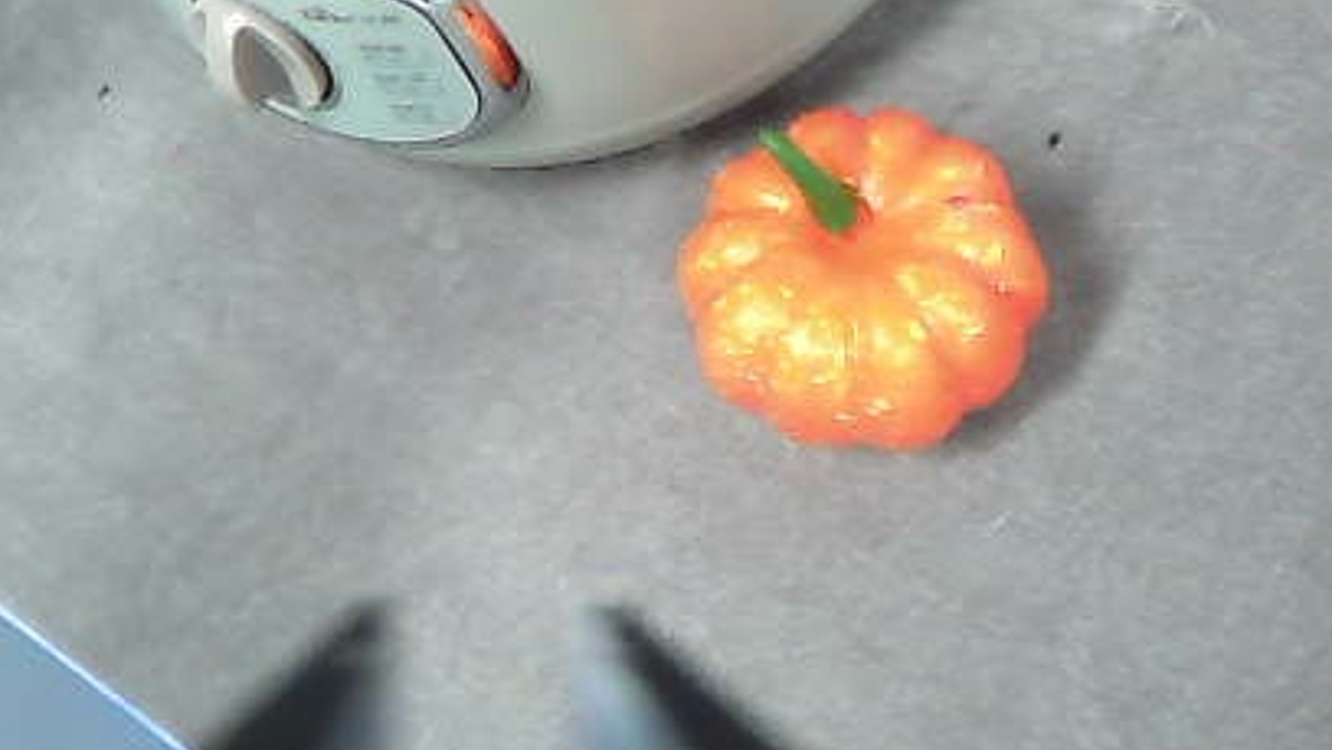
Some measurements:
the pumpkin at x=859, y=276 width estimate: 8.2 cm
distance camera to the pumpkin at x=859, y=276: 32.9 cm
